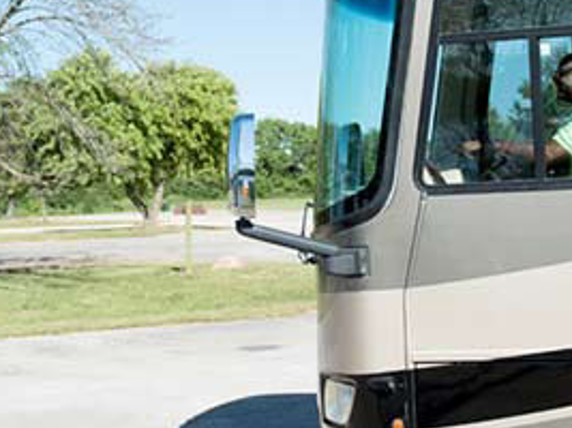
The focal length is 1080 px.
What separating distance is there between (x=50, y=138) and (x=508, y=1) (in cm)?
1588

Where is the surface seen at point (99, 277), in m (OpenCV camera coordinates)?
(-4.05, 1.37, 23.39)

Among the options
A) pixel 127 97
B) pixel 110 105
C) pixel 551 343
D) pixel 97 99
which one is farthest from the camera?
pixel 97 99

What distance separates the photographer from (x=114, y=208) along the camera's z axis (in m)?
78.0

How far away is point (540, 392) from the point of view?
4.27 metres

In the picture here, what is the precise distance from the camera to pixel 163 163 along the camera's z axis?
52.3m

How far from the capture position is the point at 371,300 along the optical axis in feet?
14.3

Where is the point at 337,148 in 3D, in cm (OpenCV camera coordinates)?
(22, -28, 469)

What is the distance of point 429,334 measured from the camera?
432 centimetres

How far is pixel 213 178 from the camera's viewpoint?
184 feet

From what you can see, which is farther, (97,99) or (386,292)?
(97,99)

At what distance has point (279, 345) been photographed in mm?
12696

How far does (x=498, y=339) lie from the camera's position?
4.28 m

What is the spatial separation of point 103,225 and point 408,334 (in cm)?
5137

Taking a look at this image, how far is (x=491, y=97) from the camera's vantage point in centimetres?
436

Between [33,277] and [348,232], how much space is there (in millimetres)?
20222

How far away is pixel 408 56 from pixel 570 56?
0.63 m

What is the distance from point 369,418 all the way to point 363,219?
797mm

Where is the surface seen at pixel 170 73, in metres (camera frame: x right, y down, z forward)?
(-2.15, -2.60, 19.90)

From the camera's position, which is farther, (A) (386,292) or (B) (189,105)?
(B) (189,105)

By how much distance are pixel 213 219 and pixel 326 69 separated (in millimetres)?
54536

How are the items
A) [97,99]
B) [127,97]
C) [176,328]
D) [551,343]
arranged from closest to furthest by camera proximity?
[551,343]
[176,328]
[127,97]
[97,99]

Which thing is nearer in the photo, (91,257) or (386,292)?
(386,292)
